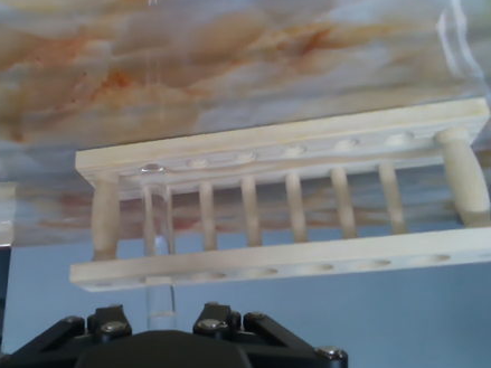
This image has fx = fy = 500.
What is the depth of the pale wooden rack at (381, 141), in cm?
27.2
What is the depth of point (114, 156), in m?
0.303
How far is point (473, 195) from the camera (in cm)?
26.1
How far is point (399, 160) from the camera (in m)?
0.312
